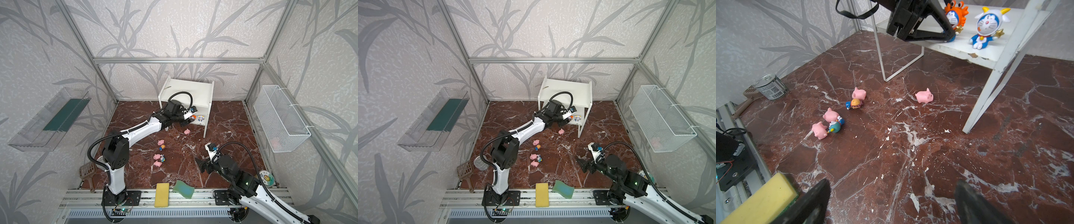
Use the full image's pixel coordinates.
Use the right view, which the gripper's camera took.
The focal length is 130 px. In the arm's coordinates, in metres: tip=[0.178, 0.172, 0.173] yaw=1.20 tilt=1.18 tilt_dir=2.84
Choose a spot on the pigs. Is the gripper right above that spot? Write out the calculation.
Pigs: at (924, 95)
Where the gripper would land: (904, 209)
Error right in the picture ≈ 0.074 m
Error up in the picture ≈ 0.235 m
Picture right, in the arm's axes = (cos(yaw), sin(yaw)) = (cos(1.20), sin(1.20)) = (0.362, 0.932)
Picture up, in the arm's axes = (-sin(yaw), cos(yaw)) = (-0.932, 0.362)
Move = error right × picture right + error up × picture up = 0.074 × (0.362, 0.932) + 0.235 × (-0.932, 0.362) = (-0.192, 0.154) m
Goal = tip + move = (0.178, 0.172) + (-0.192, 0.154) = (-0.014, 0.326) m
Length of the move = √((-0.192)² + 0.154²) = 0.246 m
Lined up (within 0.02 m)? 0.246 ≥ 0.02, so no
